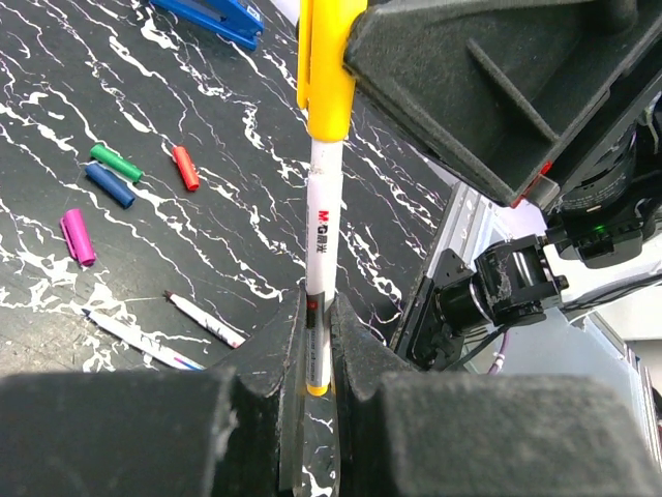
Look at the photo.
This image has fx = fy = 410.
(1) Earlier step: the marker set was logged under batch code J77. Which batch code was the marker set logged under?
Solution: Batch code J77.
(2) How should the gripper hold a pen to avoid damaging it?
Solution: Gently, around the middle of its barrel.
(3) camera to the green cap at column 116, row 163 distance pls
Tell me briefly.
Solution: About 33.7 cm.
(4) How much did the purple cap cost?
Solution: Can't tell from the photo.
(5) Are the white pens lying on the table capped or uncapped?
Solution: The white pens lying on the table are uncapped.
